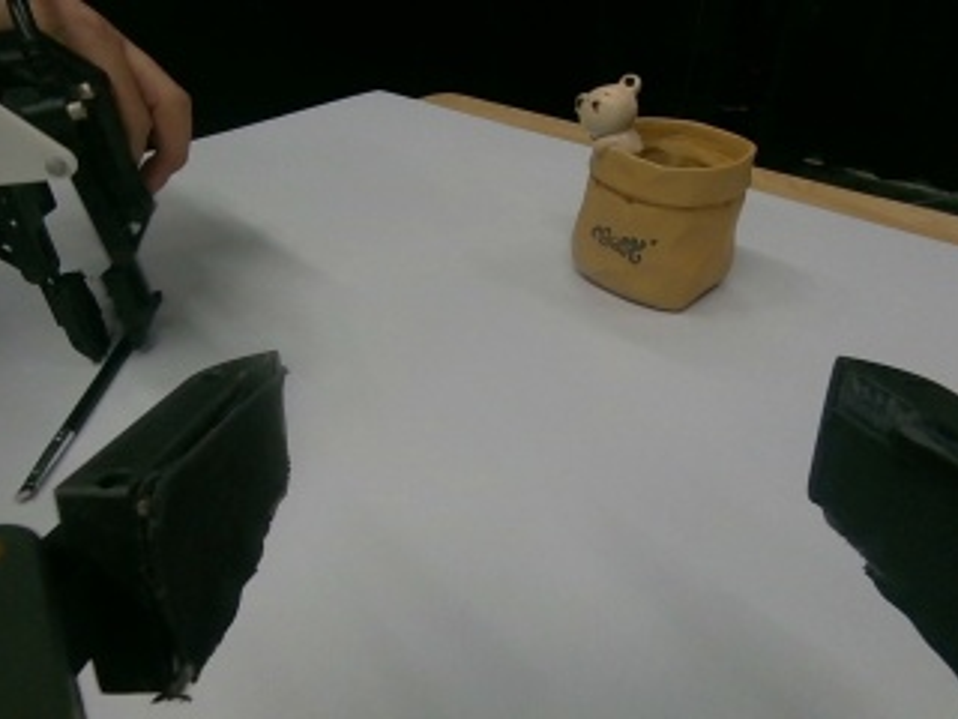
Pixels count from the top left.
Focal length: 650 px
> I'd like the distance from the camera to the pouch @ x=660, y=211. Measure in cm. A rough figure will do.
30 centimetres
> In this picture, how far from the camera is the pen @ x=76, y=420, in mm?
277 millimetres
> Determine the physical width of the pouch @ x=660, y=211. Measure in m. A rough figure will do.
0.07 metres
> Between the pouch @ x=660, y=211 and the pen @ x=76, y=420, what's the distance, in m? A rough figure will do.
0.28 metres
